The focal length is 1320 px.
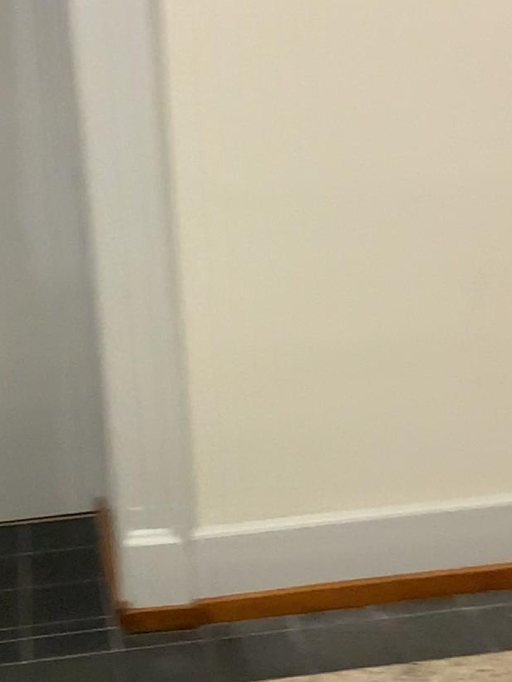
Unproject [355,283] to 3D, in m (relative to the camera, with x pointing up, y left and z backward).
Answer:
(0.13, -0.22, -2.96)

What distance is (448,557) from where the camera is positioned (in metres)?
3.16

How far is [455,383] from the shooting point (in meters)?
3.07

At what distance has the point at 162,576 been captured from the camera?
9.95 feet

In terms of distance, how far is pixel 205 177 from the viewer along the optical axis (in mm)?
2826

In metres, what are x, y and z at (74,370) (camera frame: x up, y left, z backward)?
(-0.07, 0.45, -3.24)

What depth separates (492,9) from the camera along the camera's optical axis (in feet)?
9.30

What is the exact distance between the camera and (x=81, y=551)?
3505mm

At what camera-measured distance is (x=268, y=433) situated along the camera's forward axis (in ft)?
9.89

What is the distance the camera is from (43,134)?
10.7 feet

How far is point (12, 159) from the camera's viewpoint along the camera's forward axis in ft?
11.0
